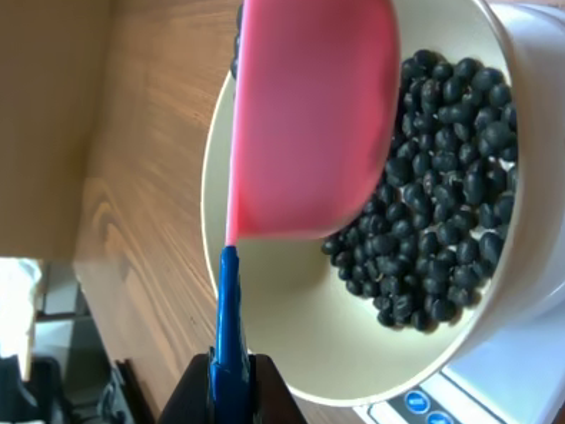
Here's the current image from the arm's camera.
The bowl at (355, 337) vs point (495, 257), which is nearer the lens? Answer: point (495, 257)
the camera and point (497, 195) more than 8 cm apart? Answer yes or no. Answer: yes
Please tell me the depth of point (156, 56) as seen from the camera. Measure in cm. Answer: around 59.2 cm
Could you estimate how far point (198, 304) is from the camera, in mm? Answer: around 468 mm
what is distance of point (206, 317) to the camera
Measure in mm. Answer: around 452 mm
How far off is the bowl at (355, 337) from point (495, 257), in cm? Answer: around 7.2 cm
